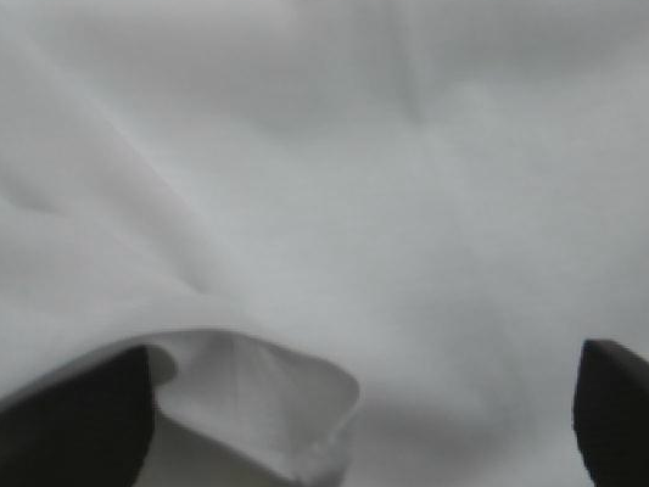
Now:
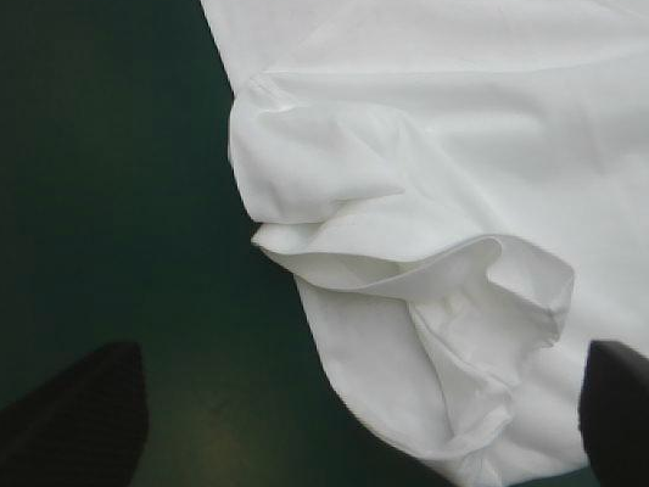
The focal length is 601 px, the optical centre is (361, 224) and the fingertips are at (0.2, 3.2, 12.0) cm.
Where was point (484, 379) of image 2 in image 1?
out of view
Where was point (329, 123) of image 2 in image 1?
out of view
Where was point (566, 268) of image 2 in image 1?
[345, 382]
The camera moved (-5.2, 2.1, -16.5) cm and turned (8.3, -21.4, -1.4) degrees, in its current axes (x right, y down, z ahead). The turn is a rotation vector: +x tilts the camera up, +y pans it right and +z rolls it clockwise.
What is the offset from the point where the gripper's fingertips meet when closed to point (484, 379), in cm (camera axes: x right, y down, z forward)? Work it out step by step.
In image 1: out of view, so can't triangulate
Depth by eye: about 27.1 cm
Right of the camera = (x - centre x) * depth / focal length = (484 - 361) * 27.1 / 601 = 5.5 cm
Down from the camera = (y - centre y) * depth / focal length = (379 - 224) * 27.1 / 601 = 7.0 cm
From the fingertips = (right, down, depth) - fingertips = (5.5, 7.0, 27.1) - (0.2, 3.2, 12.0) = (5.3, 3.8, 15.1) cm
Would the fingertips close on that exact spot? no
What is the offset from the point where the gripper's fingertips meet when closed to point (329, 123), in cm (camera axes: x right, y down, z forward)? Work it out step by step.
In image 1: out of view, so can't triangulate
Depth by eye: about 29.1 cm
Right of the camera = (x - centre x) * depth / focal length = (329 - 361) * 29.1 / 601 = -1.5 cm
Down from the camera = (y - centre y) * depth / focal length = (123 - 224) * 29.1 / 601 = -4.9 cm
From the fingertips = (right, down, depth) - fingertips = (-1.5, -4.9, 29.1) - (0.2, 3.2, 12.0) = (-1.7, -8.1, 17.1) cm
Would the fingertips close on that exact spot? no
